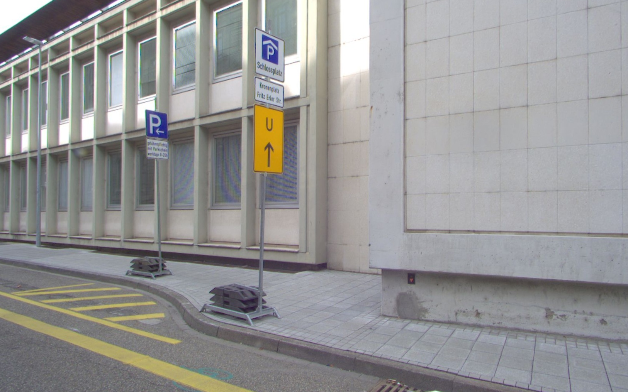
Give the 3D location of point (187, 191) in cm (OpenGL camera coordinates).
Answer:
(-407, 13, -1220)

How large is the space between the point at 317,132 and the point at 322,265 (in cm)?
319

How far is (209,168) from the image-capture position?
11716 mm

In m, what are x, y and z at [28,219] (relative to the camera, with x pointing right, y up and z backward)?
(-13.95, -1.12, -18.49)

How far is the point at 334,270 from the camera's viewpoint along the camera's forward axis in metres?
9.33

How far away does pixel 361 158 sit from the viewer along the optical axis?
9.08 metres

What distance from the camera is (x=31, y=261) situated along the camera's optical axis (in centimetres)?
1162

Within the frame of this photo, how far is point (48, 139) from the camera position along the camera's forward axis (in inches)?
694

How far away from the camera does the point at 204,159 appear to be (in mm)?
11620

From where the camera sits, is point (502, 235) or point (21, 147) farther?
point (21, 147)

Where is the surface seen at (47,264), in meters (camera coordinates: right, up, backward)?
(-7.66, -1.91, -10.86)

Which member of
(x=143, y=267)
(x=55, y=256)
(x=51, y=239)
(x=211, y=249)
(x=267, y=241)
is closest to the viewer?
(x=143, y=267)

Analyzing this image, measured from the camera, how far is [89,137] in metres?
15.6

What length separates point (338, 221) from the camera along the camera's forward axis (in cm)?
938

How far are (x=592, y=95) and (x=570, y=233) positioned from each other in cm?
154

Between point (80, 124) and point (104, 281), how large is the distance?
9.72 m

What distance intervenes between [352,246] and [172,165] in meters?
7.02

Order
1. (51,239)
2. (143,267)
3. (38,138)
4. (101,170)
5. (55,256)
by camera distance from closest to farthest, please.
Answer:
(143,267) → (55,256) → (101,170) → (51,239) → (38,138)

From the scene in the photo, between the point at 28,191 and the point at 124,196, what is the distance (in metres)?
9.54

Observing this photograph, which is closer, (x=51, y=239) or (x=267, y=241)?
(x=267, y=241)

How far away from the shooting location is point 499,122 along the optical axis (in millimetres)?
4810

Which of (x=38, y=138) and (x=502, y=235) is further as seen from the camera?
(x=38, y=138)

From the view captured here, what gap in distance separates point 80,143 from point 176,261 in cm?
772
